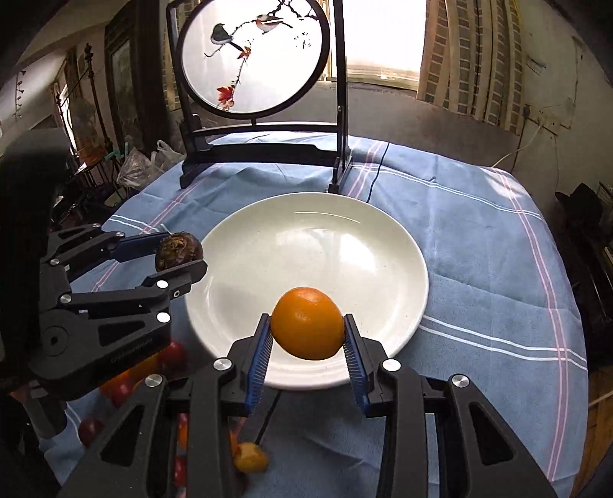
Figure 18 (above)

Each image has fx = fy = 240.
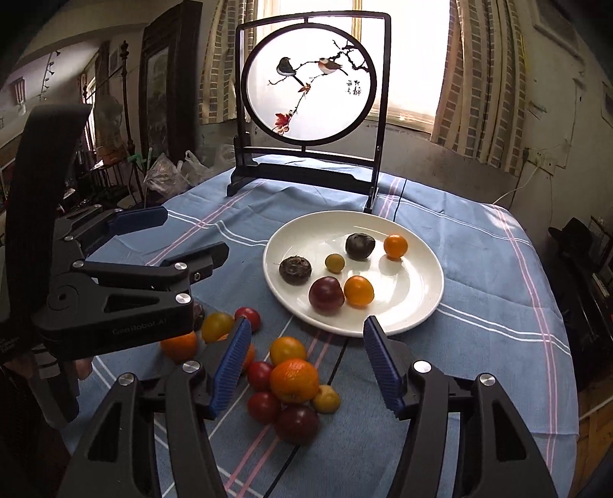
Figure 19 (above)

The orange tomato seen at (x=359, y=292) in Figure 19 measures 3.6 cm across.
